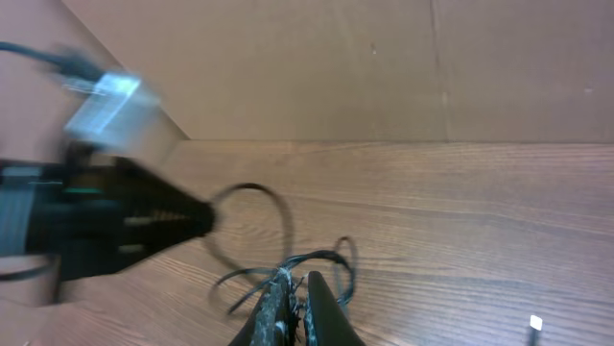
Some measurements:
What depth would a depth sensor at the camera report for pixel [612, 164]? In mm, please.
475
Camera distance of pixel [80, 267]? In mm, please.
182
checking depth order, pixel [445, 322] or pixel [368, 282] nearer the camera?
pixel [445, 322]
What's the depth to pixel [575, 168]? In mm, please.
493
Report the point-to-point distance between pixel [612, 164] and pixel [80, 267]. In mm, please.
677
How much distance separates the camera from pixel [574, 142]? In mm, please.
519
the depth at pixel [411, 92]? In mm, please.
567
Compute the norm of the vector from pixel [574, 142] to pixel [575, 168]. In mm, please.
55
